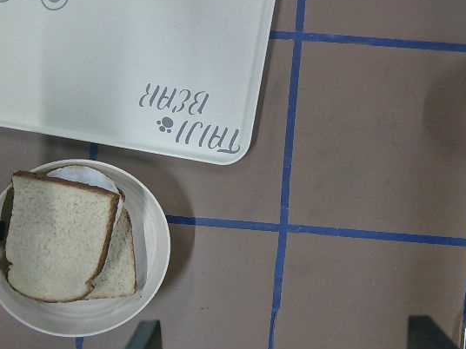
- Before I pick it up, is the bread @ (x=57, y=241) wider than 23 cm?
= No.
